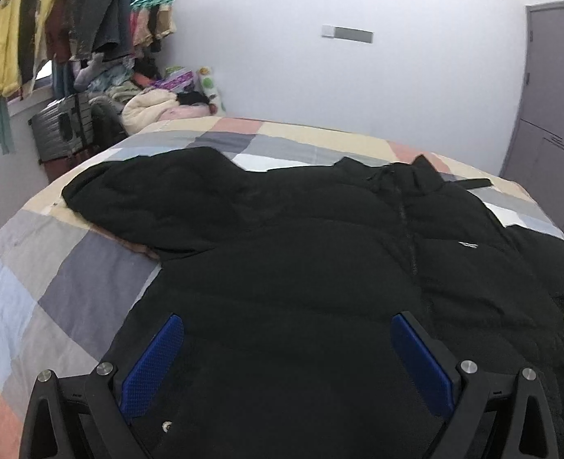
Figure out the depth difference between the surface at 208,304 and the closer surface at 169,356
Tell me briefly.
Close to 128 millimetres.
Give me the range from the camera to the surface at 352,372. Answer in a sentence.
It's about 160 millimetres away.
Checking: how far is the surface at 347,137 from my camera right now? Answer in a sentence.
The camera is 807 millimetres from the surface at 347,137.
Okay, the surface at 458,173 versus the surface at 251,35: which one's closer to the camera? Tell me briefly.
Should be the surface at 458,173.
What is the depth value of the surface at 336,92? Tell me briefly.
Approximately 1551 millimetres.
